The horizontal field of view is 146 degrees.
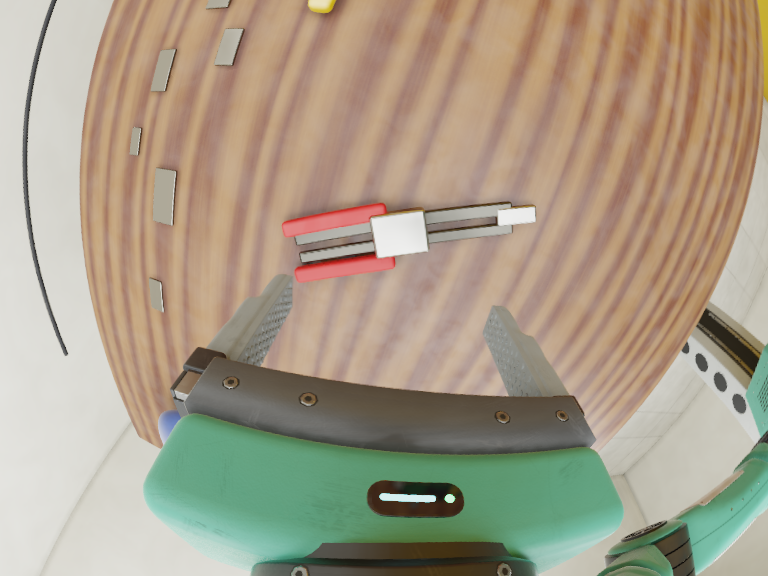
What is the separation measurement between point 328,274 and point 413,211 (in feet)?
0.393

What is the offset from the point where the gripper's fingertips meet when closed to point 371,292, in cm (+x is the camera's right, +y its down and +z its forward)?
(-2.0, -0.5, 20.1)

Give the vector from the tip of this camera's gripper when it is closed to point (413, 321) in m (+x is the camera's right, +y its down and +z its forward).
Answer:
(0.033, 0.033, 0.216)

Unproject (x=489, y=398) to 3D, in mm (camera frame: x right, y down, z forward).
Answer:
(30, 31, 77)

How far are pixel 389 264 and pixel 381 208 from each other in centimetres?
6.3

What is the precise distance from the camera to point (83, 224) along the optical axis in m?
0.330

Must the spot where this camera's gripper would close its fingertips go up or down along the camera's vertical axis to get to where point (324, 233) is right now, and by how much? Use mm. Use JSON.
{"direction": "up", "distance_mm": 71}

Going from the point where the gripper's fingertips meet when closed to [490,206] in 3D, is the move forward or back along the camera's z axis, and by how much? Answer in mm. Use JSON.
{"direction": "forward", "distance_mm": 142}

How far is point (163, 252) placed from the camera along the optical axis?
0.351m

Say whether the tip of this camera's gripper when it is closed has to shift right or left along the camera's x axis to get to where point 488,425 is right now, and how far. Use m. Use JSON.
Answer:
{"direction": "right", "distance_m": 0.022}

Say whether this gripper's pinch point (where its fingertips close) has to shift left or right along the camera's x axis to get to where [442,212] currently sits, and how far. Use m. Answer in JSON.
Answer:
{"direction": "right", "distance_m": 0.058}

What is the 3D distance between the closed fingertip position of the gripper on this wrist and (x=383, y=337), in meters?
0.235

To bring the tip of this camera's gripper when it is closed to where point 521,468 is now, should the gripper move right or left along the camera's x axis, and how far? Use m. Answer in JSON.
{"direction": "right", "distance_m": 0.027}

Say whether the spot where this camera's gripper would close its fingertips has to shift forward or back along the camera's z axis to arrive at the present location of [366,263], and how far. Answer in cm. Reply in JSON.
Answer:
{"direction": "forward", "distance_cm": 17.0}

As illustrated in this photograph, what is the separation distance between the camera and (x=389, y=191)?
1.026 ft

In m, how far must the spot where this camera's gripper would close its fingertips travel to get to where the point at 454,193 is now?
0.198

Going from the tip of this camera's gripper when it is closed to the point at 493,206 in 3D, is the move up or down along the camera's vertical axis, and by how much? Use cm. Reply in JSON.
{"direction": "up", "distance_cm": 9.9}

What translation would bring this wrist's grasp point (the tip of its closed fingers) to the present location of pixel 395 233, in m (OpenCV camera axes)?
(0.007, -0.068, 0.150)

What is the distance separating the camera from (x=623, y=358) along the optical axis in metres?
0.404

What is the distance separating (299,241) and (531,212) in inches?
10.50
